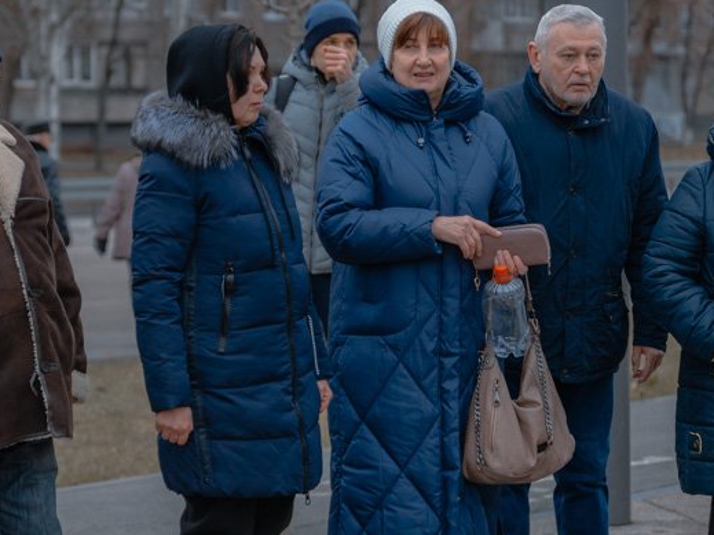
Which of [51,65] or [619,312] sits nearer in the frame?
[619,312]

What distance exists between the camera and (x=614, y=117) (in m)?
6.82

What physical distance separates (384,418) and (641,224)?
1.23 m

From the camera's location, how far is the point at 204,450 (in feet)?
19.9

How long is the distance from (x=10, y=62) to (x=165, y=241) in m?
45.4

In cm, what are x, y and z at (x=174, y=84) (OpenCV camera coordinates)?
(-50, -50, 615)

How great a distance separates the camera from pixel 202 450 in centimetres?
607

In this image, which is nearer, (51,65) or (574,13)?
(574,13)

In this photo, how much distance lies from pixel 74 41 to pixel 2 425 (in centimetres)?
4918

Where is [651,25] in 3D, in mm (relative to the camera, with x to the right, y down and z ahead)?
(7204, -5923, 55198)

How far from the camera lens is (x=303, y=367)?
243 inches

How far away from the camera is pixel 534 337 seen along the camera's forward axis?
6.39 metres

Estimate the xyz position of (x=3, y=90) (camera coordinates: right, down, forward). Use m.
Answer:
(-7.72, -3.87, 49.56)

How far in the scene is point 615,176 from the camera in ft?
22.3

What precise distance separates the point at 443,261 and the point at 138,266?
33.0 inches

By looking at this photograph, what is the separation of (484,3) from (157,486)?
42591 mm

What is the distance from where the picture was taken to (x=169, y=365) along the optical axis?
5.99 meters

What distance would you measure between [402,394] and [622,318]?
101cm

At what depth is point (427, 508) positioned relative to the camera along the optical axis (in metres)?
6.17

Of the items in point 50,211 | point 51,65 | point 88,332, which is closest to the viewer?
point 50,211

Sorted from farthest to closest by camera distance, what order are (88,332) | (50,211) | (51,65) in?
(51,65) > (88,332) > (50,211)

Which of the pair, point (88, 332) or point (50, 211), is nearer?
point (50, 211)

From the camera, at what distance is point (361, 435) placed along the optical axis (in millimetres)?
6194
